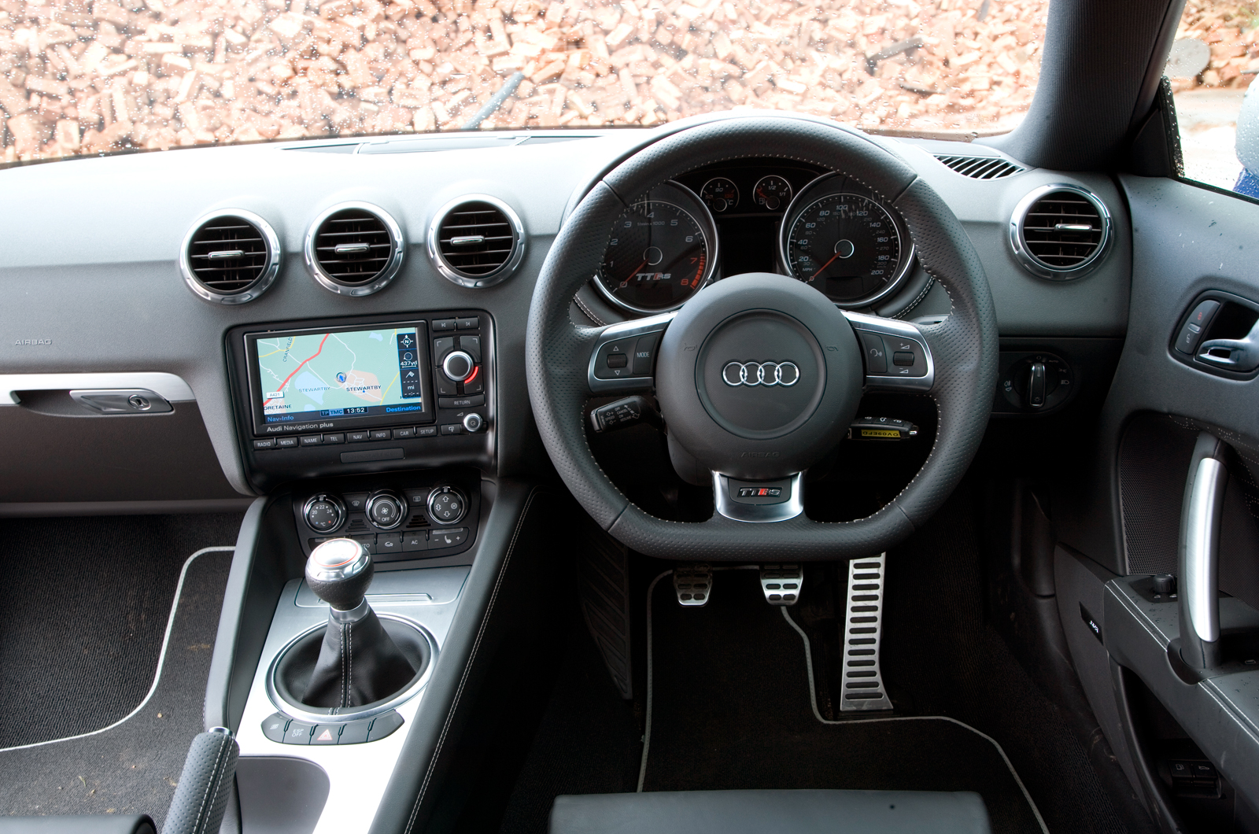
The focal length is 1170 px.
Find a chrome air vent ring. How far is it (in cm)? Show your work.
Position in the image: (230, 256)
Edges: (179, 268), (278, 246)
Size in the image = √((278 - 179)² + (268 - 246)²) = 101 px
Actual size ≈ 8.6 cm
Depth = focal length × actual size / size in the image = 1170 × 8.6 / 101 = 99.6 cm
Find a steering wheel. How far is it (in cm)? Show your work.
Position in the image: (761, 362)
Edges: (530, 381), (995, 343)
Size in the image = √((995 - 530)² + (381 - 343)²) = 467 px
Actual size ≈ 33.7 cm
Depth = focal length × actual size / size in the image = 1170 × 33.7 / 467 = 84.4 cm
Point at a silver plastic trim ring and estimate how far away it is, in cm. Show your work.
Position in the image: (349, 710)
Edges: (270, 699), (436, 662)
Size in the image = √((436 - 270)² + (699 - 662)²) = 170 px
Actual size ≈ 13.4 cm
Depth = focal length × actual size / size in the image = 1170 × 13.4 / 170 = 92.2 cm
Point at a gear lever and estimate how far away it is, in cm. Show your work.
Position in the image: (352, 632)
Edges: (337, 540), (362, 704)
Size in the image = √((362 - 337)² + (704 - 540)²) = 166 px
Actual size ≈ 13.0 cm
Depth = focal length × actual size / size in the image = 1170 × 13.0 / 166 = 91.6 cm
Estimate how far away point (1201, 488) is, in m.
0.909
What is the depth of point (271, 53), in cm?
105.4
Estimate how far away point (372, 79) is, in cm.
105.8
